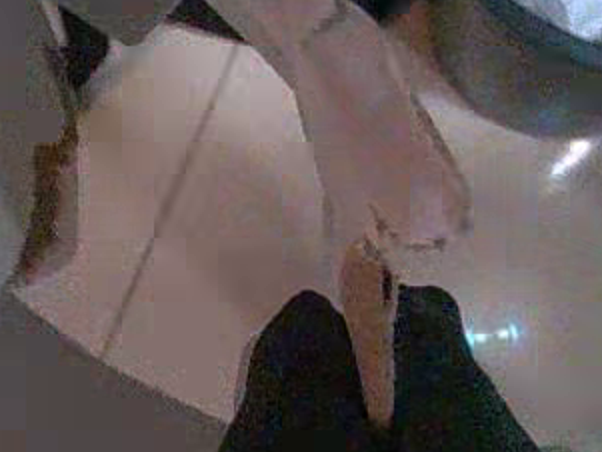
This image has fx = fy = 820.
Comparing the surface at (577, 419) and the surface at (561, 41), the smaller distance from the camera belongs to the surface at (561, 41).
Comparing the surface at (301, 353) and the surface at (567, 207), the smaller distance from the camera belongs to the surface at (301, 353).
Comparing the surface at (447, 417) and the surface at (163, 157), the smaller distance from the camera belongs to the surface at (447, 417).
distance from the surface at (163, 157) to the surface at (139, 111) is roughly 4.2 cm
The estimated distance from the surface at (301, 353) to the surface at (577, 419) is 58.6 cm.
